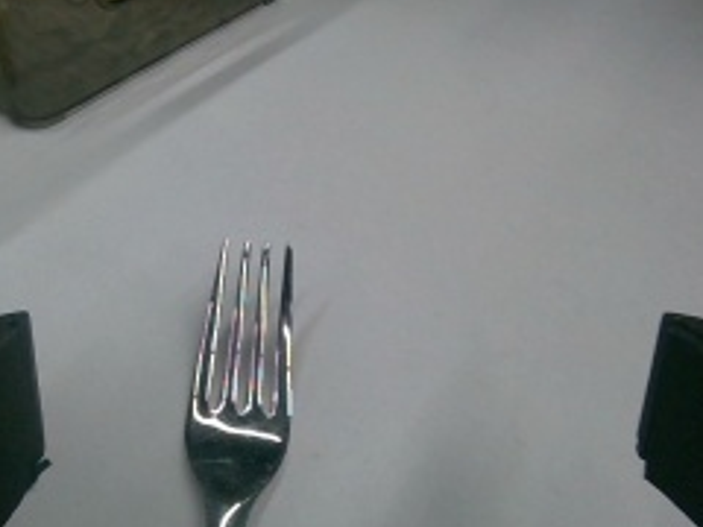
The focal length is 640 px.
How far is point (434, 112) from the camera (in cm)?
24.9
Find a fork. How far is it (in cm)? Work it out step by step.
Position in the image: (235, 423)
Edges: (187, 439), (286, 450)
Apparent size = sqrt((286 - 187)^2 + (450 - 439)^2) = 100 px
Actual size: about 2.3 cm
Depth = focal length * actual size / apparent size = 640 * 2.3 / 100 = 14.7 cm
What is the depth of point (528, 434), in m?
0.158
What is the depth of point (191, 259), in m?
0.186
